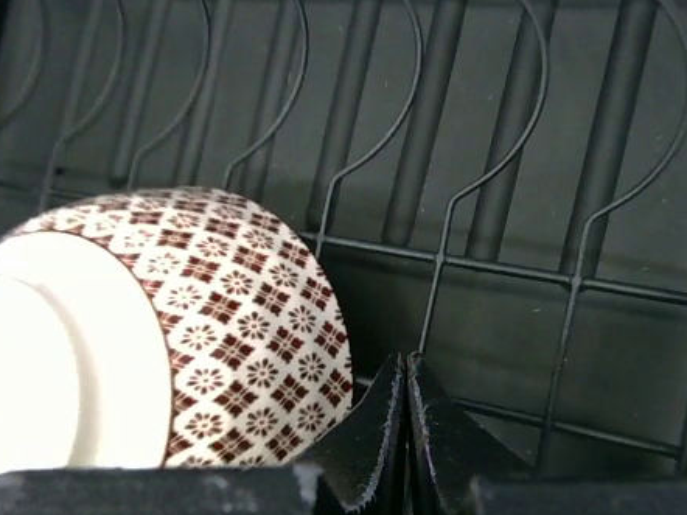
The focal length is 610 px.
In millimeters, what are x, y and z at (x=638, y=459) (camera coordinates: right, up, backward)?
(80, -55, -156)

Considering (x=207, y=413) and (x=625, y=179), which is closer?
(x=207, y=413)

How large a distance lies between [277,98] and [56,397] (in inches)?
5.19

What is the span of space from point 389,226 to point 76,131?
0.138m

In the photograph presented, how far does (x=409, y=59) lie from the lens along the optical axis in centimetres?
20.1

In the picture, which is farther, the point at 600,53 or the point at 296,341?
the point at 600,53

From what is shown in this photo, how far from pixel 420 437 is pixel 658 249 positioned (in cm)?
10.3

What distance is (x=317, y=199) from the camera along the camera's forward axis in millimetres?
211

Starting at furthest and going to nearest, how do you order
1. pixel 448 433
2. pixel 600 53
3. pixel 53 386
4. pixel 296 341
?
pixel 600 53 > pixel 296 341 > pixel 53 386 > pixel 448 433

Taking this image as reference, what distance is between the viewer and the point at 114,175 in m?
0.250

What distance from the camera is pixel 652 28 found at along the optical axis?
0.166 metres

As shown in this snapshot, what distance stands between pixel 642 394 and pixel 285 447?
0.316 feet

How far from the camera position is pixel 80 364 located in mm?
128

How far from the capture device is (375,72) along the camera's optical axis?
0.676 ft

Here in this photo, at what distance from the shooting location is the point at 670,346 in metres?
0.155

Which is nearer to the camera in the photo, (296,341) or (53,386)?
(53,386)

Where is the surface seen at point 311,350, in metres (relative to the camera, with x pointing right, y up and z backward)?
(-0.008, -0.023, -0.152)

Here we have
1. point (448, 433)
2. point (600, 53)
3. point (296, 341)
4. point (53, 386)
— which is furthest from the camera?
point (600, 53)

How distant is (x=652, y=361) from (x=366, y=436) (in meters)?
0.101

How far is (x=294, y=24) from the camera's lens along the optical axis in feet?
0.730

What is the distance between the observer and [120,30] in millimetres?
252

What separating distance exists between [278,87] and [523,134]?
0.297ft

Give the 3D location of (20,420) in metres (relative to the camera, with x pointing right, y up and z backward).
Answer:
(-0.065, -0.033, -0.129)
